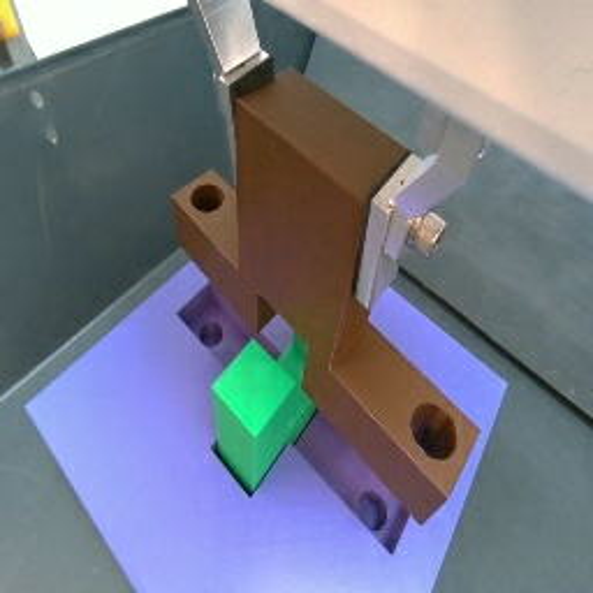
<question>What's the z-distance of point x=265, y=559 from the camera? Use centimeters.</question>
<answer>Approximately 19.2 cm.</answer>
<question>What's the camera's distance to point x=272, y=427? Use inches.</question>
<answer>Approximately 7.2 in.</answer>
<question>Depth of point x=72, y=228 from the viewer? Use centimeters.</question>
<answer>Approximately 28.6 cm.</answer>
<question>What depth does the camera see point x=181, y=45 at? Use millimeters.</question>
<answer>Approximately 308 mm.</answer>
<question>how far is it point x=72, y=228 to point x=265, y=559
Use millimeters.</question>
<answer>Approximately 237 mm.</answer>
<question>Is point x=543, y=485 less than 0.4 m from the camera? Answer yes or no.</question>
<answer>Yes.</answer>
